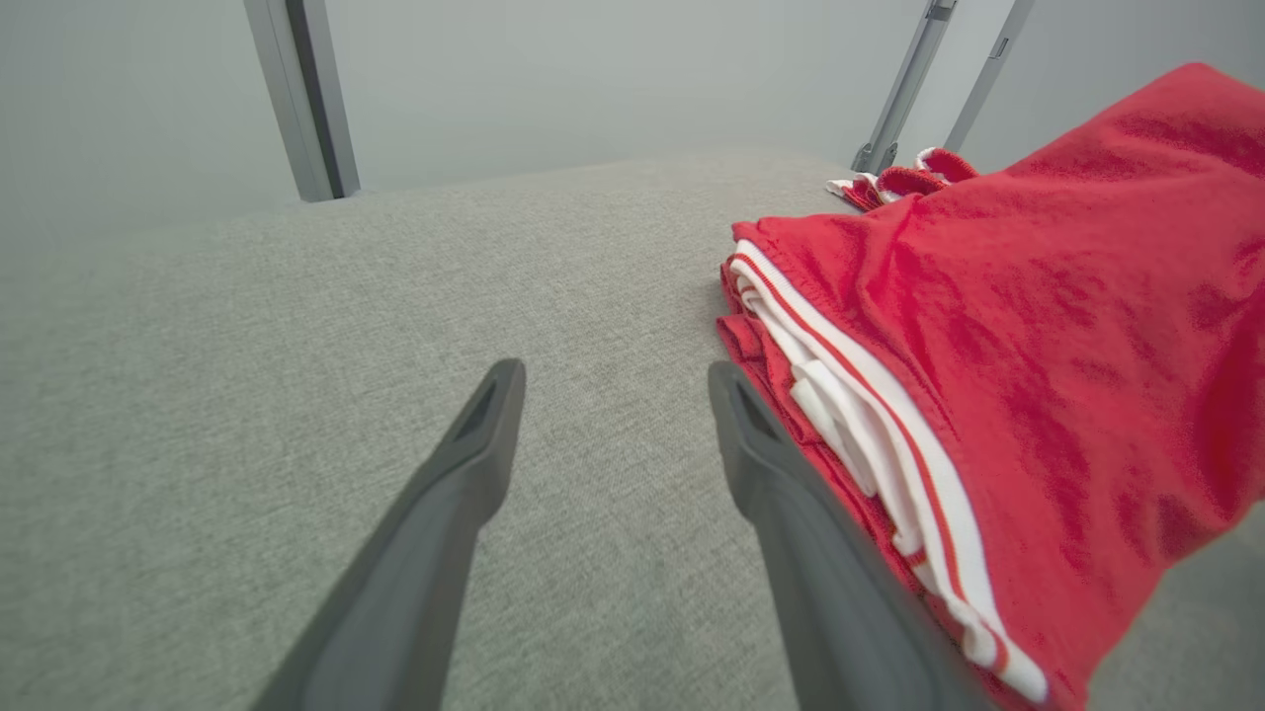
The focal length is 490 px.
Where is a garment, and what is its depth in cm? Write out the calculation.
Position in the image: (994, 337)
Edges: (979, 176), (1133, 615)
Apparent span = √((1133 − 979)² + (615 − 176)²) = 465 px
Actual span ≈ 15.8 cm
Depth = focal length × actual span ÷ apparent span = 490 × 15.8 ÷ 465 = 16.6 cm
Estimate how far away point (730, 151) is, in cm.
39.8
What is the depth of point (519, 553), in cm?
12.5
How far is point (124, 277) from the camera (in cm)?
19.9
